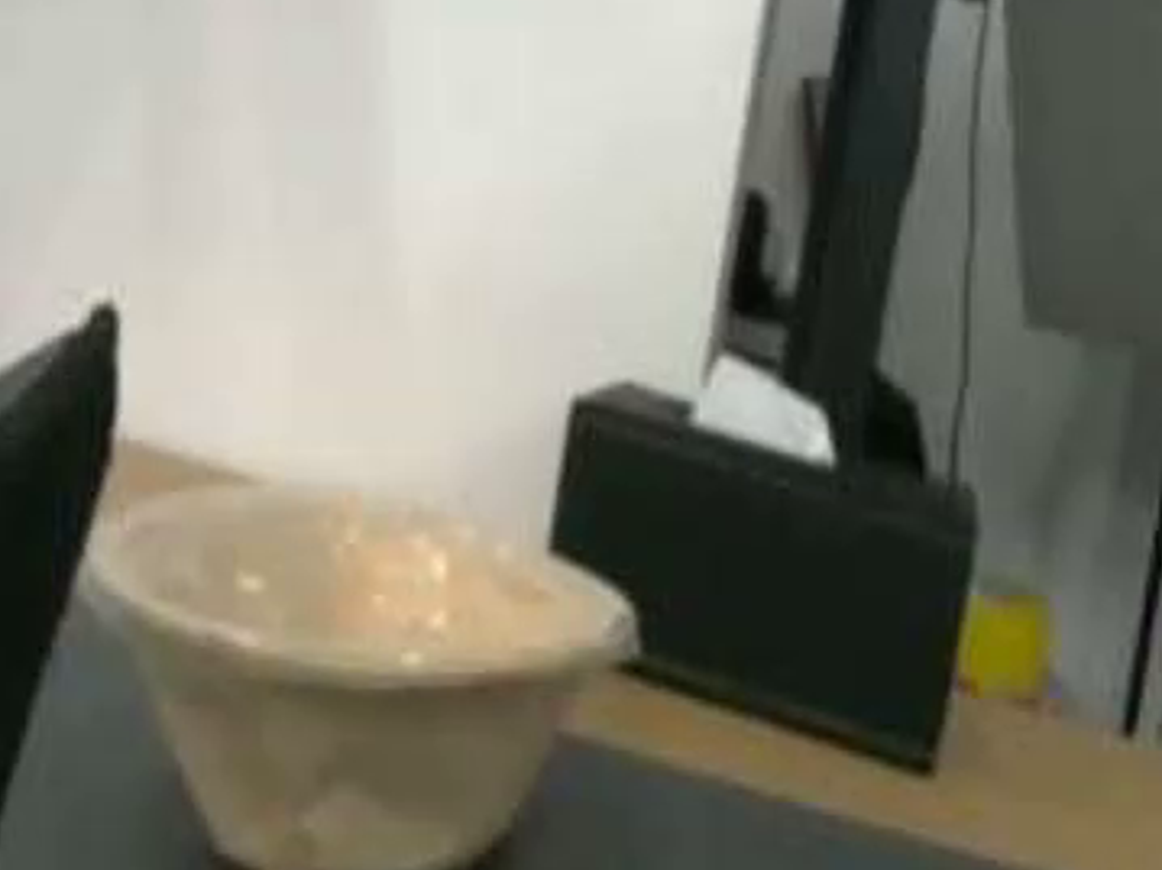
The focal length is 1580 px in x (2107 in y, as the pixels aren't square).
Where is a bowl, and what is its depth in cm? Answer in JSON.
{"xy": [354, 671], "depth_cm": 42.7}
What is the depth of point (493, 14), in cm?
93.7
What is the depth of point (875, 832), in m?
0.648
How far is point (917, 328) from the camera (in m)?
3.048
